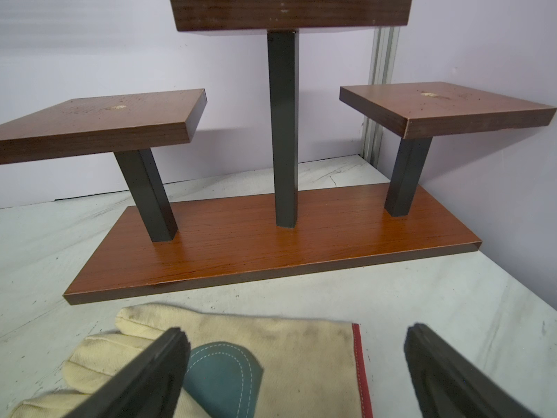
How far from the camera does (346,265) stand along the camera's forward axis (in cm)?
26.6

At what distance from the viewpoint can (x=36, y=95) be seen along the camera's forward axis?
0.350 m

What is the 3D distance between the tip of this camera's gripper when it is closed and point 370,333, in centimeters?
14.9

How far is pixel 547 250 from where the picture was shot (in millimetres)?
222

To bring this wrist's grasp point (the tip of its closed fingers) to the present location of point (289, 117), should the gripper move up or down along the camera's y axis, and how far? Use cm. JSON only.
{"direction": "up", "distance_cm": 13.4}

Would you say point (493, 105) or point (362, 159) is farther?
point (362, 159)

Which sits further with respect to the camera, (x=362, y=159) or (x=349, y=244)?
(x=362, y=159)

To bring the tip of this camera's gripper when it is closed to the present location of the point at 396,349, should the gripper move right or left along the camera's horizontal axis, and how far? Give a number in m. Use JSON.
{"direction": "right", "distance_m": 0.095}

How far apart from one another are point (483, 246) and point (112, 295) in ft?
1.454

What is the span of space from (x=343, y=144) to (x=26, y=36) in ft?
1.636

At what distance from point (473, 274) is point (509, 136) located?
0.147 meters

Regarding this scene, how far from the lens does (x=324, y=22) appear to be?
0.475 ft

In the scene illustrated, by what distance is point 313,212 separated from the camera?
331mm

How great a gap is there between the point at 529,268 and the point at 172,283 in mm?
390

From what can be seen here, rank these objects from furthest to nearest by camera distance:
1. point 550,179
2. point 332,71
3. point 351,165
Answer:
point 351,165 > point 332,71 > point 550,179

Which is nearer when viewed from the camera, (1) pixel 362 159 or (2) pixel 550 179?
(2) pixel 550 179

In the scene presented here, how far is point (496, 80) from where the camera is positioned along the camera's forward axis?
0.786 ft

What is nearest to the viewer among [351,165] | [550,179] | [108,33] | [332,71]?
[550,179]

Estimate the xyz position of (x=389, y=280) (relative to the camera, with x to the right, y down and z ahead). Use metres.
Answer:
(0.124, 0.074, 0.253)

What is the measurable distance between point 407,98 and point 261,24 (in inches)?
6.50

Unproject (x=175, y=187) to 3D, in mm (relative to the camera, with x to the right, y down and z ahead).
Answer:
(-186, -38, 444)

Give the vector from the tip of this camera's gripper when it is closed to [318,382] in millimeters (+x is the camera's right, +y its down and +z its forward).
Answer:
(23, 72, 80)

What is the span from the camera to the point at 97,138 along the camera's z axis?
0.572ft

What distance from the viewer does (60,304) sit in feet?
0.857

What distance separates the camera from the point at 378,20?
145 millimetres

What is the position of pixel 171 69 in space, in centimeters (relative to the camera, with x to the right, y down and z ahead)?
(-16.1, -19.7, 36.4)

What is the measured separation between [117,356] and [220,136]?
32.9 cm
